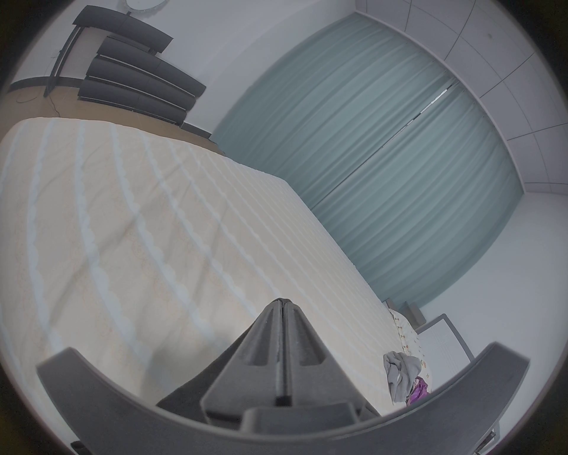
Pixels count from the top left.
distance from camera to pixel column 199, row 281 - 0.191 m
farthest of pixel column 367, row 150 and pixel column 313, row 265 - Pixel column 367, row 150
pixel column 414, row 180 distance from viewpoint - 1.090 m
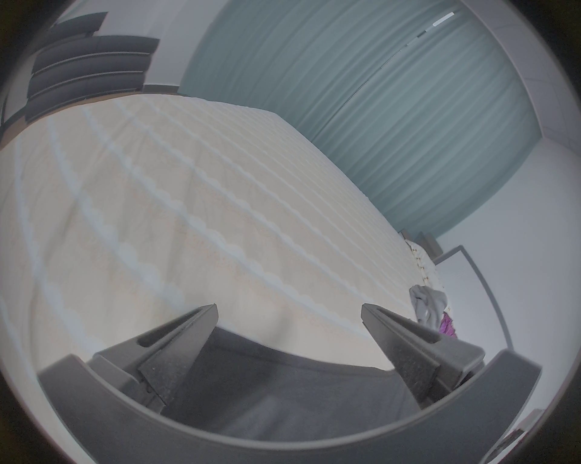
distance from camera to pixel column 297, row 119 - 1.148 m
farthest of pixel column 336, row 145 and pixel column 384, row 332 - Pixel column 336, row 145
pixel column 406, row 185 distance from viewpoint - 1.196 m
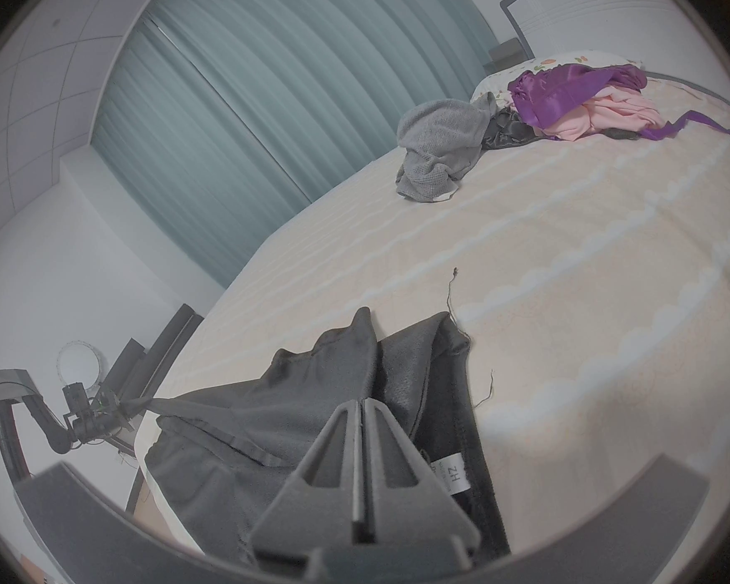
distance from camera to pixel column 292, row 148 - 1.269 m
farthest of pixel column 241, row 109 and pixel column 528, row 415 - Pixel column 241, row 109
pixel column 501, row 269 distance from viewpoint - 0.156 m
